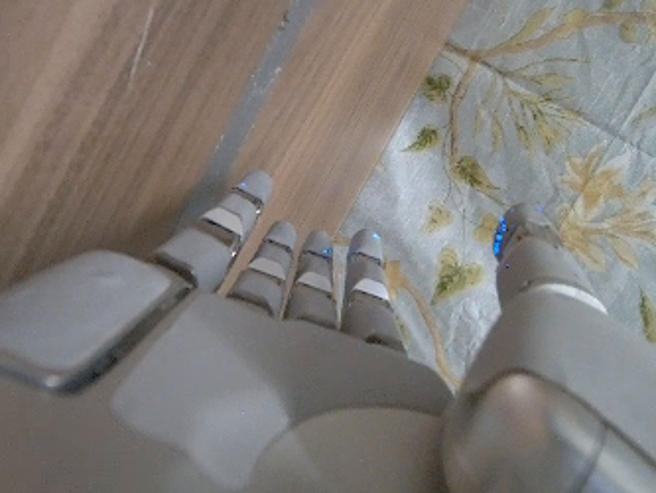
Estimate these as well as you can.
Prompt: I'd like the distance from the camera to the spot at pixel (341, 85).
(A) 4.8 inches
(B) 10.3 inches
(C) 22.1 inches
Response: (B) 10.3 inches

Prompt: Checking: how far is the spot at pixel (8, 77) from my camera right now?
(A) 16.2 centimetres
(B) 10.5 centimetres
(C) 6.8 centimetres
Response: (B) 10.5 centimetres

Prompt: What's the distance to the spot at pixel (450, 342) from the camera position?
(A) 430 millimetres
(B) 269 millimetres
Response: (A) 430 millimetres

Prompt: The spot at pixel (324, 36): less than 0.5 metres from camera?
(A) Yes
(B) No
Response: (A) Yes

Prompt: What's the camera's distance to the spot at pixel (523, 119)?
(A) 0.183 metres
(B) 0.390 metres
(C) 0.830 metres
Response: (B) 0.390 metres

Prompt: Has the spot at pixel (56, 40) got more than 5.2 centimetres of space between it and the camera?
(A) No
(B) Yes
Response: (B) Yes

